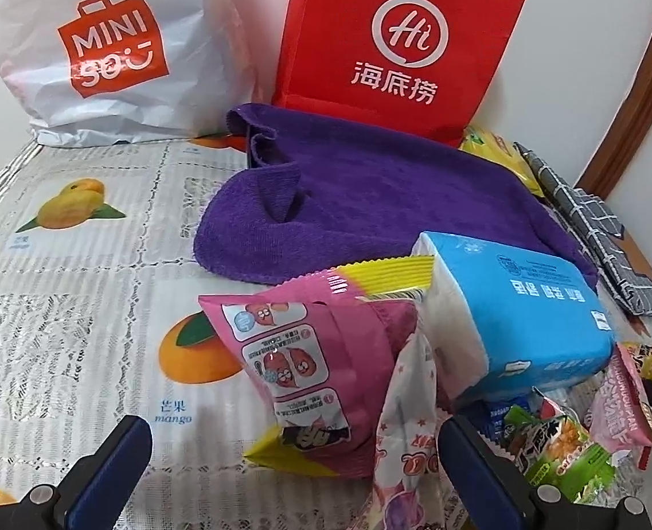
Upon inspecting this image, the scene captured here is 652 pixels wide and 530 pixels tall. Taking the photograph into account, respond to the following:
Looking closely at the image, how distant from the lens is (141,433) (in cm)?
8.6

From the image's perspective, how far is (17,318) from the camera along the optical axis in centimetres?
13.9

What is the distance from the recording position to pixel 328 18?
11.16 inches

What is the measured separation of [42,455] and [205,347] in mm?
98

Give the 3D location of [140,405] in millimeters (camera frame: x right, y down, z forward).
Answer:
(-82, 60, 131)

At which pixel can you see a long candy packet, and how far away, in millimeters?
[403, 501], 84 millimeters

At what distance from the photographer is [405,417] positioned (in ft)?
0.30

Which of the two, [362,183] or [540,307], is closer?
[540,307]

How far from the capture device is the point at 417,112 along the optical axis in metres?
0.37

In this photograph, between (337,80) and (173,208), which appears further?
(337,80)

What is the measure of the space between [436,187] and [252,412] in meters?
0.30

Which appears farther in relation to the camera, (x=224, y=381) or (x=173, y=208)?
(x=173, y=208)

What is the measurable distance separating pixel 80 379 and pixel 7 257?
0.398 feet

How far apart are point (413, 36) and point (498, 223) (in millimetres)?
215

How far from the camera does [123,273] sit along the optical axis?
0.18 metres

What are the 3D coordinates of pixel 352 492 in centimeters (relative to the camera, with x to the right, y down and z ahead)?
(1.4, 9.7, 12.9)

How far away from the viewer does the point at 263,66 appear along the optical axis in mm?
394

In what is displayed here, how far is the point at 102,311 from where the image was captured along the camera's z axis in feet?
0.53
